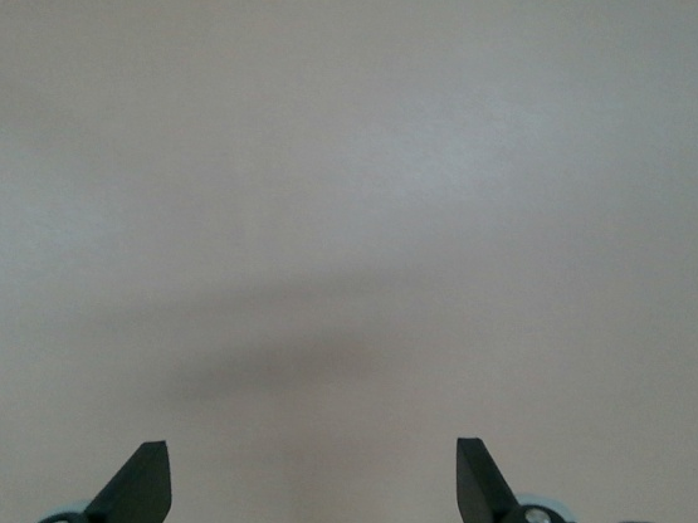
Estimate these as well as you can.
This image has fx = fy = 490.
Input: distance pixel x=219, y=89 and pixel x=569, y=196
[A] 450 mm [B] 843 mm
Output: A
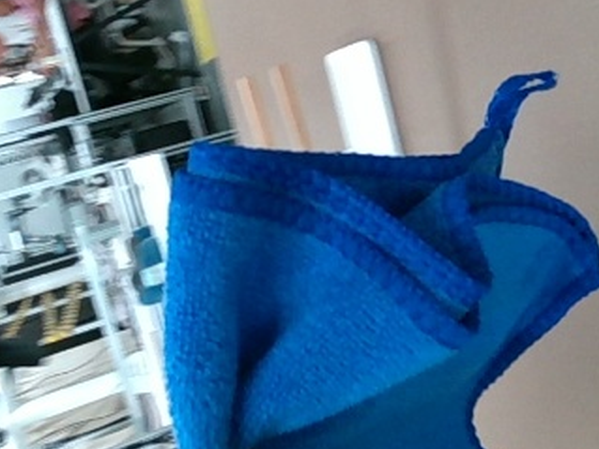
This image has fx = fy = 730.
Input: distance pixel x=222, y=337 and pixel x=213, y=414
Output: 15 mm.
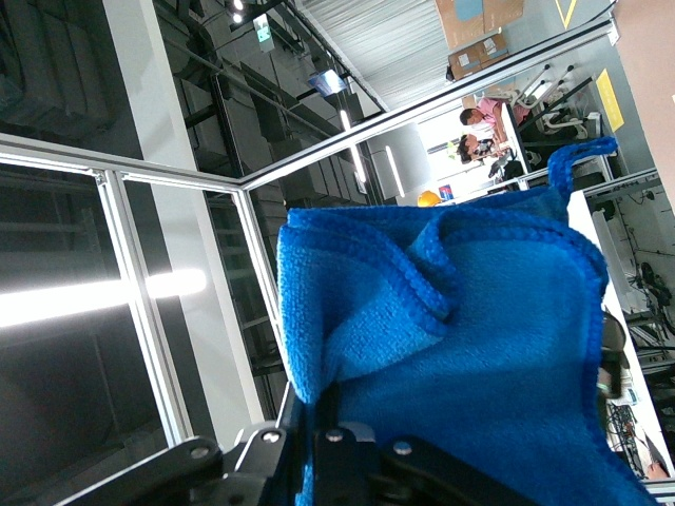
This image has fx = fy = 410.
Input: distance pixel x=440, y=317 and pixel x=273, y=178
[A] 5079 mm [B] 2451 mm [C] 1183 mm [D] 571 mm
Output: C
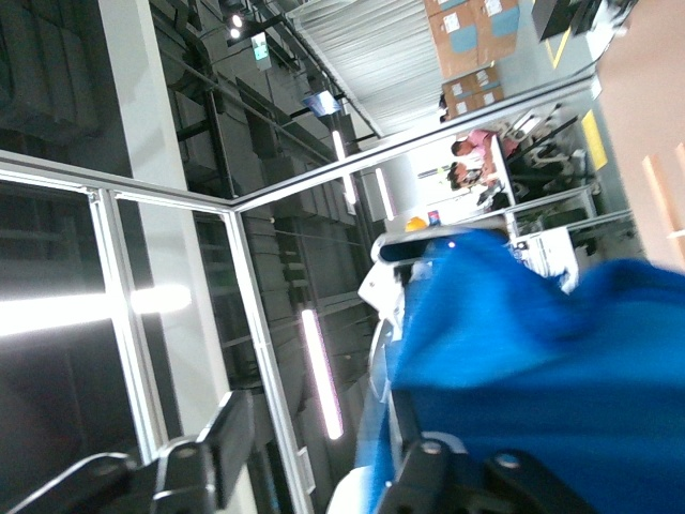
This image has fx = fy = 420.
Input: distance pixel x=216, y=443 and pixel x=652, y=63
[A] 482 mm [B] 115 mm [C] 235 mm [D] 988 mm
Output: D
